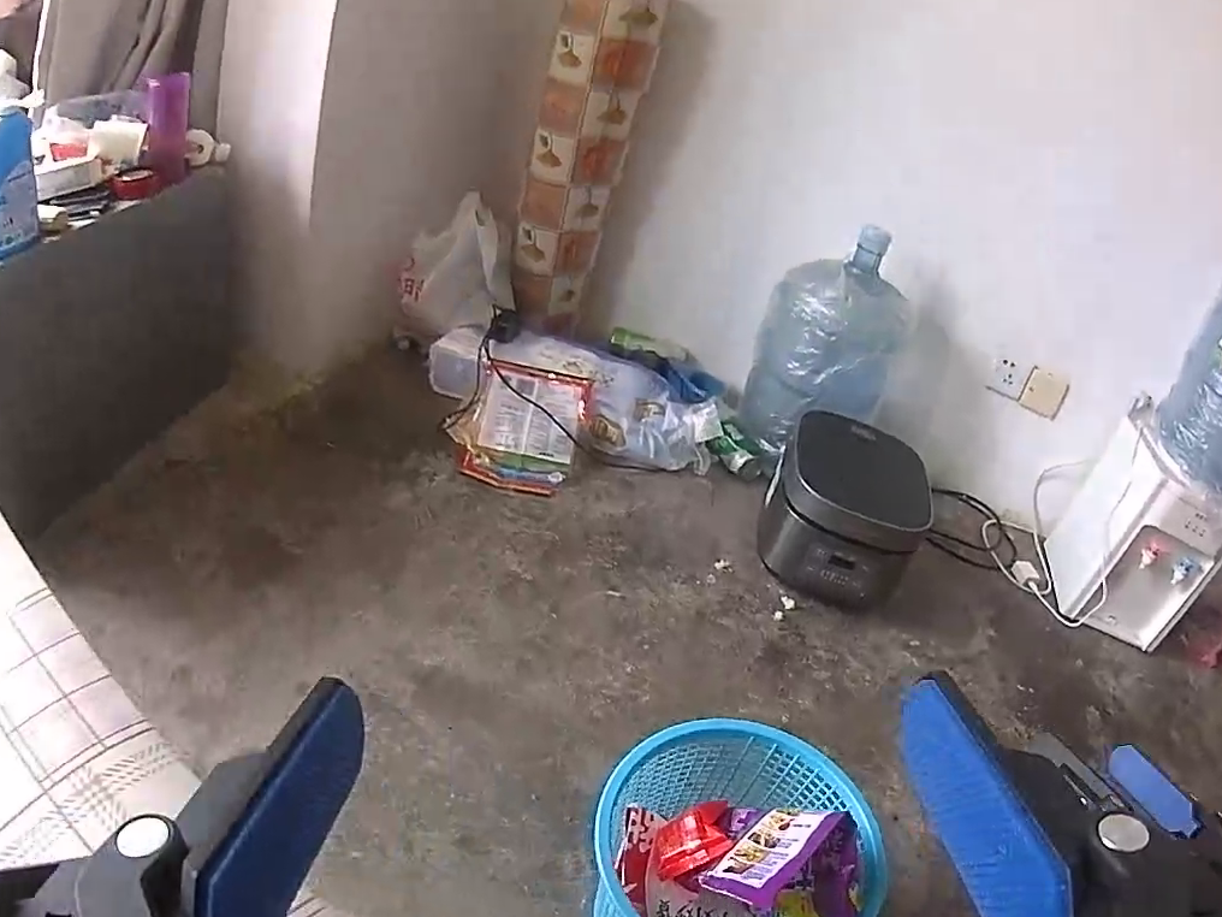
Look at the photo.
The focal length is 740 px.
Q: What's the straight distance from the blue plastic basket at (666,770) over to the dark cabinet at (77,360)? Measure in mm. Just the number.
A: 931
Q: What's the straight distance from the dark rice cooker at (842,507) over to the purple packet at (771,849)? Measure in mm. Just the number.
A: 581
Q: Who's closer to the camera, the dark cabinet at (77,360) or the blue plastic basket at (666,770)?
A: blue plastic basket
